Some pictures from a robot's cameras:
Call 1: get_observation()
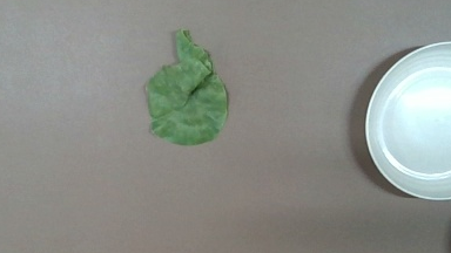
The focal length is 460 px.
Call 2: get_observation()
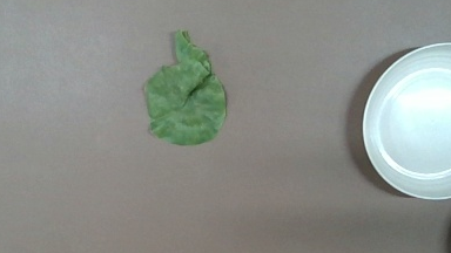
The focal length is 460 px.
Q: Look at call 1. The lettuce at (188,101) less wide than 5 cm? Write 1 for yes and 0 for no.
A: 0
